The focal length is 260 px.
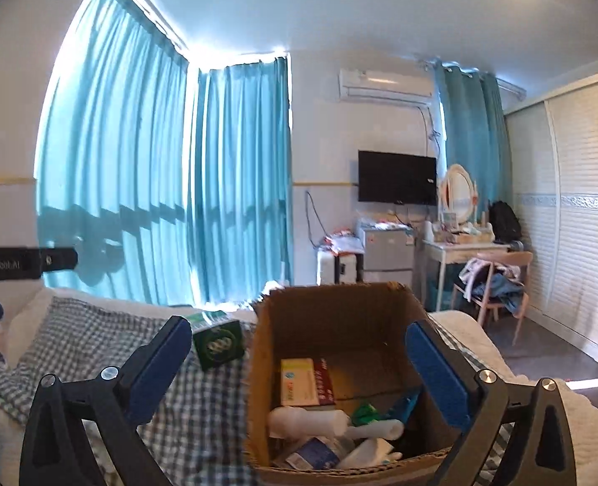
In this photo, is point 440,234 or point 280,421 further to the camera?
point 440,234

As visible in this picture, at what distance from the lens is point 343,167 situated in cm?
208.8

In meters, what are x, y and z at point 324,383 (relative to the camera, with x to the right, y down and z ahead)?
(0.035, 0.194, 0.320)

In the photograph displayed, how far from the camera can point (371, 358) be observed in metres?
0.405

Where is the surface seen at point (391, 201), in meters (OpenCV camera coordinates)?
(0.767, -0.346, 2.051)

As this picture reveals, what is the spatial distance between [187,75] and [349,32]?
1498 millimetres

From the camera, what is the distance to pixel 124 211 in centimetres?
122.5

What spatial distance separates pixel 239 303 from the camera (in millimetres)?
2344

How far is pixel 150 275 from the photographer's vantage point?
148.8 centimetres

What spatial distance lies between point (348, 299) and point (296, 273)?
1.856 m

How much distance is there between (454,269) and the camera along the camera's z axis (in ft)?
5.634

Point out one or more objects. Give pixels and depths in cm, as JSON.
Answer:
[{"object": "white bottle", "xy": [306, 422], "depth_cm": 23.9}, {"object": "blue-labelled container", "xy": [313, 453], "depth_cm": 21.0}, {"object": "green wrapper", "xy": [363, 412], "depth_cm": 27.1}]

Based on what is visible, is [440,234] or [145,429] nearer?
[145,429]

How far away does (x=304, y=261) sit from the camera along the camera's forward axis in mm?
2209

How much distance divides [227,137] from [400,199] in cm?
161.0

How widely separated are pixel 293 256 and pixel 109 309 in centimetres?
173.3

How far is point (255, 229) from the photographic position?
2255 mm

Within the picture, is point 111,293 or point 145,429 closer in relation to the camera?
point 145,429
